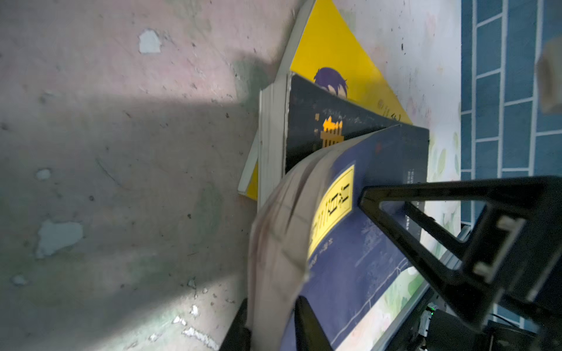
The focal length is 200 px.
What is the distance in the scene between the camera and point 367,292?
0.509 feet

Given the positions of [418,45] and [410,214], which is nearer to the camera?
[410,214]

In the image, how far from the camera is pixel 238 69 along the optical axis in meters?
0.125

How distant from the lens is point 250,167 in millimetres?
129

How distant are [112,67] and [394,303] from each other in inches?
14.53

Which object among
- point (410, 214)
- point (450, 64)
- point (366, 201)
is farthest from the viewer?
point (450, 64)

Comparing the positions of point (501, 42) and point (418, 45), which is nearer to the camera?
point (418, 45)

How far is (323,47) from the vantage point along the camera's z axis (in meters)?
0.140

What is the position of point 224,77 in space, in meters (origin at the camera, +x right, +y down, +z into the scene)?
(-0.031, -0.064, 0.120)

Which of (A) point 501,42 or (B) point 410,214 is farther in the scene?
(A) point 501,42

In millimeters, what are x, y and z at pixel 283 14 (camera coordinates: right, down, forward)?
(7, -119, 142)

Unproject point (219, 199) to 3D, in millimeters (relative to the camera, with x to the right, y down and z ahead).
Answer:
(-35, 5, 124)

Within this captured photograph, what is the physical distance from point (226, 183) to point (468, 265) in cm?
12.8

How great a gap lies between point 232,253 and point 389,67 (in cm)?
26.1

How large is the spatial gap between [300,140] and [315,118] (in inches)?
0.67

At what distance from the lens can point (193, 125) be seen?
0.367 ft

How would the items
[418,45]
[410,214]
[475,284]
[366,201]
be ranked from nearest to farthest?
[475,284], [366,201], [410,214], [418,45]

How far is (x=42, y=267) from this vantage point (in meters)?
0.082

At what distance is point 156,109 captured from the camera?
101 mm

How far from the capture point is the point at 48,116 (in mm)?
80

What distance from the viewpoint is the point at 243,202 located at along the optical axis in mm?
134

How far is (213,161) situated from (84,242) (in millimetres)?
69

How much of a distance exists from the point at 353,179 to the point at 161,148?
0.369ft
